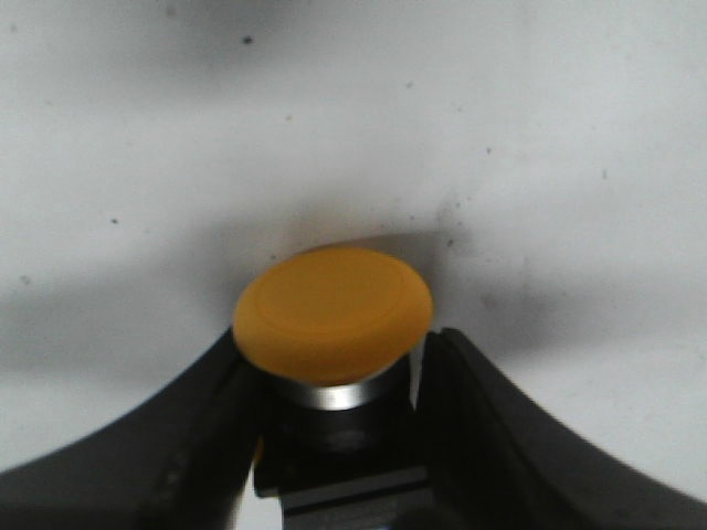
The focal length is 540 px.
The true width of the yellow cap at pixel (x=335, y=314) is four centimetres.
